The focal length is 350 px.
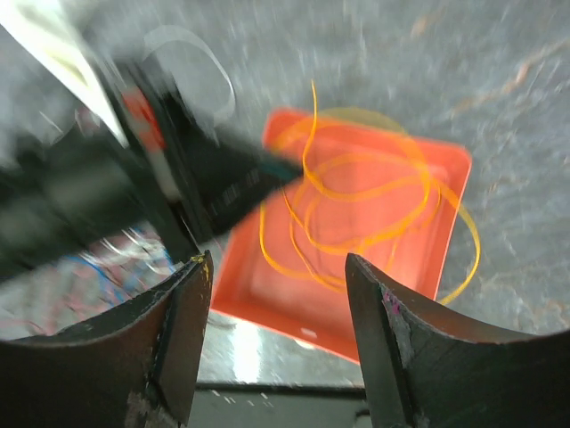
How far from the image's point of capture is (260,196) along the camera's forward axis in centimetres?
22.7

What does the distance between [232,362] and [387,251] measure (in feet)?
0.655

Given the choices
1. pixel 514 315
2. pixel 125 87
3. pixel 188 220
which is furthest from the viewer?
pixel 514 315

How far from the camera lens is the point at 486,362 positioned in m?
0.048

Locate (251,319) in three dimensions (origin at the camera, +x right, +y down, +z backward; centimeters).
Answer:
(-2.8, 9.3, -30.8)

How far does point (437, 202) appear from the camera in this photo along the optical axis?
342mm

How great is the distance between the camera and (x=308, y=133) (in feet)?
1.209

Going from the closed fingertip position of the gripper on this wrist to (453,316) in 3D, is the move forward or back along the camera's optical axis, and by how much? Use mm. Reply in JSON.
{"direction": "back", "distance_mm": 66}

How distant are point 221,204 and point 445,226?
0.684 ft

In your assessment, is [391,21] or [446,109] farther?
[391,21]

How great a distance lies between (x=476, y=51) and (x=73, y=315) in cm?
54.4

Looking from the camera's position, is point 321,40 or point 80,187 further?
point 321,40

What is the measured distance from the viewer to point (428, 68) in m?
0.364

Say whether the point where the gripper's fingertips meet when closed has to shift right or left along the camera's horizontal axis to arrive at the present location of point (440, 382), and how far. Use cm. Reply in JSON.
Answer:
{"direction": "right", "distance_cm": 3.0}

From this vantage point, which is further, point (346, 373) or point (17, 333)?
point (17, 333)

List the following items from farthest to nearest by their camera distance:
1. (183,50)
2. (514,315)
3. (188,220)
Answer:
(183,50) → (514,315) → (188,220)

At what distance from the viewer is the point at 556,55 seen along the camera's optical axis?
1.108 ft

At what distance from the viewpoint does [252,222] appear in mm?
363

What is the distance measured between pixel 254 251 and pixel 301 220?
0.198 ft

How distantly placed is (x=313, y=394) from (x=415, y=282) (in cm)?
15.2

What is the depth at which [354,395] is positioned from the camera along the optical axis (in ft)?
1.115

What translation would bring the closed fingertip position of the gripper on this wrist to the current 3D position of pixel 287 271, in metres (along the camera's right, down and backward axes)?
(0.006, 0.039, -0.217)

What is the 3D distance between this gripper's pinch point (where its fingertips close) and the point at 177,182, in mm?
62

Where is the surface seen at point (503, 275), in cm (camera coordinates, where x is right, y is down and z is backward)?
(20.7, 5.7, -32.3)

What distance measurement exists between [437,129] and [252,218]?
21.0cm

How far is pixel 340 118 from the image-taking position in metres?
0.378

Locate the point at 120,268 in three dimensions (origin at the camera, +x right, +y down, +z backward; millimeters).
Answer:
(-192, 64, -409)
